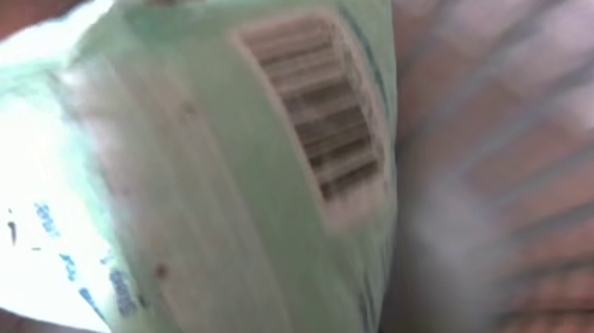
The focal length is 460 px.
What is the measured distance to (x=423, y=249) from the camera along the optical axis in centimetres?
31.8

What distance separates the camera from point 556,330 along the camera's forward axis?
0.831ft

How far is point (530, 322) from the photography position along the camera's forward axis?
278mm

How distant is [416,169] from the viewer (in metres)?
0.330

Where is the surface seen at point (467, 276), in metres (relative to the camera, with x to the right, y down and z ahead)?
(0.120, 0.078, 0.317)

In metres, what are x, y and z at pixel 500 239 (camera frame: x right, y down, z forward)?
(0.144, 0.052, 0.319)

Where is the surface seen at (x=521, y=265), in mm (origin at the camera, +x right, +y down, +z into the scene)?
(153, 67, 306)

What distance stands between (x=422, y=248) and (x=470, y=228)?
4.0 centimetres

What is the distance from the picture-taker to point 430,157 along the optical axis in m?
0.322

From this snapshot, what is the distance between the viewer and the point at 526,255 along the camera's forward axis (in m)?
0.304

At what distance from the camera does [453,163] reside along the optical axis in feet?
1.032

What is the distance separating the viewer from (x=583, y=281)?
0.260 meters

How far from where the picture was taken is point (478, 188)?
1.026 ft
